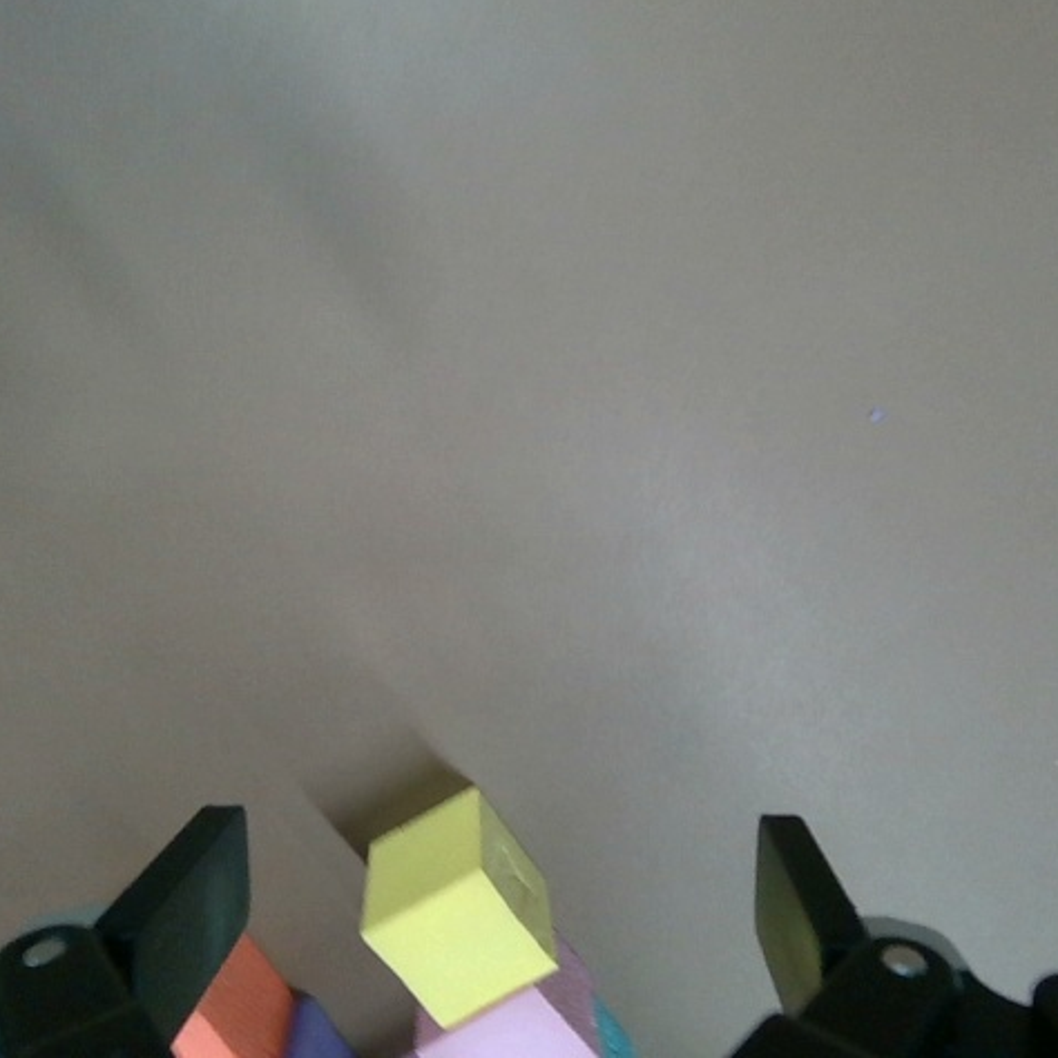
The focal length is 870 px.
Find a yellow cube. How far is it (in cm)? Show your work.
Location: (454, 900)
Edge pixels: (407, 824), (503, 998)
Apparent size = sqrt((503 - 407)^2 + (998 - 824)^2) = 199 px
Physical size: about 8.5 cm
Depth = focal length * physical size / apparent size = 870 * 8.5 / 199 = 37.2 cm
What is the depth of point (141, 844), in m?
0.398
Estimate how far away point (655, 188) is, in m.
0.341
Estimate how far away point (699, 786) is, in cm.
42.3
